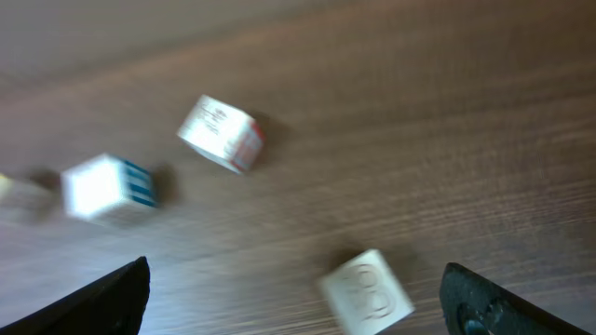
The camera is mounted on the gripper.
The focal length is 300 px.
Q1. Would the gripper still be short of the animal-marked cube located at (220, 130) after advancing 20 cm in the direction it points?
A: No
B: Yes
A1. A

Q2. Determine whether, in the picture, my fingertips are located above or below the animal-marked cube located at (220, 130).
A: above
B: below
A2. B

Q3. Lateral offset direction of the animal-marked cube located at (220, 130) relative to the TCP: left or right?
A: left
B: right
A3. A

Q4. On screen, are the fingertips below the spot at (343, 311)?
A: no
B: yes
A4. A

